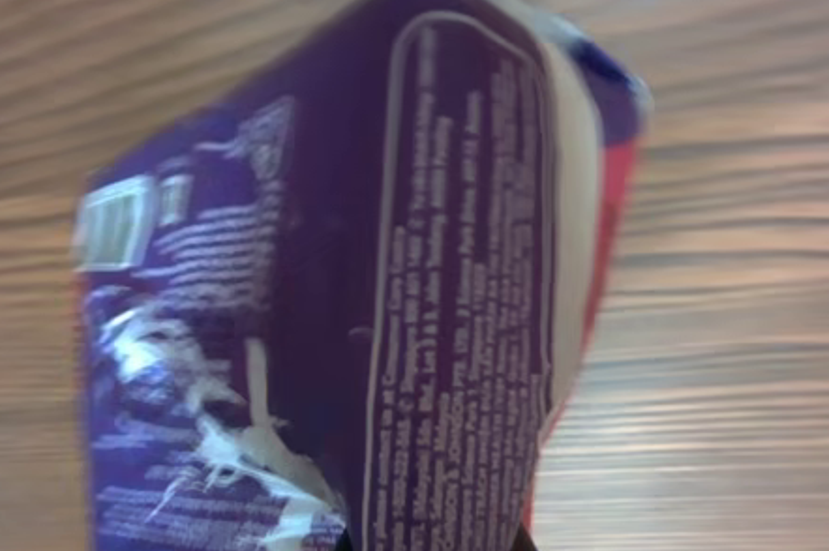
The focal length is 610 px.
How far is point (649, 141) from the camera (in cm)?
16.3
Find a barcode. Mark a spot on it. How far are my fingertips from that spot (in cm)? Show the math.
Where the fingertips would meet: at (410, 538), depth ≈ 9.5 cm
Barcode: at (117, 208), depth ≈ 18.8 cm
Ahead = object depth - fingertip depth = 18.8 - 9.5 = 9.3 cm
Right of the fingertips ≈ -9.2 cm
Down from the fingertips ≈ -6.9 cm
Straight-line distance = sqrt(ahead^2 + right^2 + down^2) = sqrt(9.3^2 + (-9.2)^2 + (-6.9)^2) = 14.8 cm
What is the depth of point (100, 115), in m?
0.177
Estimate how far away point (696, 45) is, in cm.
15.2
